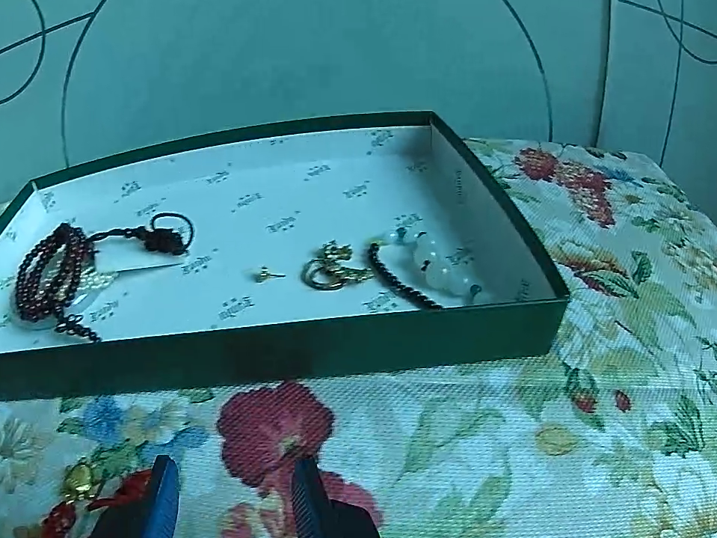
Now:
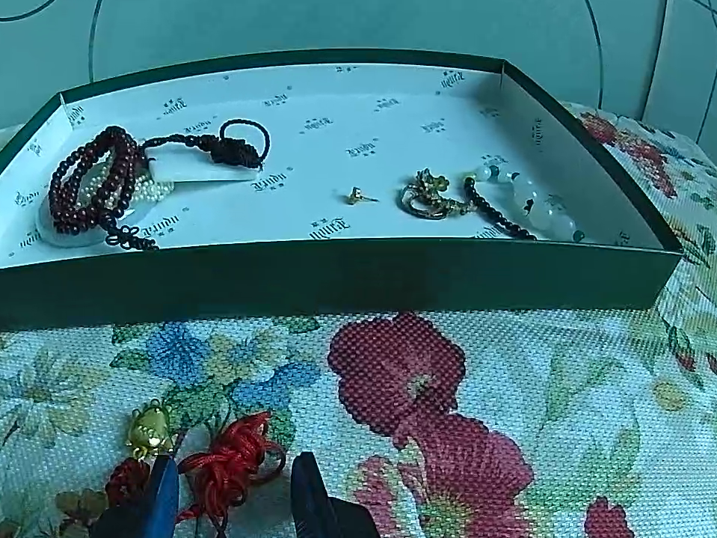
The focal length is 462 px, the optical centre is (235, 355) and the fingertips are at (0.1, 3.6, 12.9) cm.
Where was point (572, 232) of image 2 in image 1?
[467, 287]
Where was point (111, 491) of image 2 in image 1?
[48, 527]
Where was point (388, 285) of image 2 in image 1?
[274, 359]
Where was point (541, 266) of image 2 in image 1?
[416, 331]
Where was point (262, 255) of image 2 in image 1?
[172, 343]
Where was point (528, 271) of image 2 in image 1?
[403, 337]
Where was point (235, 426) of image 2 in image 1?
[137, 479]
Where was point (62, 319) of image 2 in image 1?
[25, 393]
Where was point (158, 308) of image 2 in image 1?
[92, 385]
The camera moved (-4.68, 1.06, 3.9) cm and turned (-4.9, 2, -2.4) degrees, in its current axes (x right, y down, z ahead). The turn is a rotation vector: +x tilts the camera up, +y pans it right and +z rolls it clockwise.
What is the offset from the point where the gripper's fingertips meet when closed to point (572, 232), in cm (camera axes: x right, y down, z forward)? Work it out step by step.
Match in image 1: (467, 287)
Lens distortion: too large to triangulate
Estimated depth ~ 16.4 cm
Right of the camera ~ 15.4 cm
Down from the camera ~ -5.6 cm
Offset = (right, down, depth) - fingertips = (15.4, -5.6, 16.4) - (0.1, 3.6, 12.9) = (15.3, -9.2, 3.5) cm
Is that point where the fingertips would close? no
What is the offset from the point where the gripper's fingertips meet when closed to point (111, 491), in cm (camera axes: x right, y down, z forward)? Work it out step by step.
Match in image 1: (48, 527)
Lens distortion: too large to triangulate
Estimated depth ~ 12.9 cm
Right of the camera ~ -3.7 cm
Down from the camera ~ 4.0 cm
Offset = (right, down, depth) - fingertips = (-3.7, 4.0, 12.9) - (0.1, 3.6, 12.9) = (-3.8, 0.4, 0.0) cm
Is that point where the fingertips would close? maybe
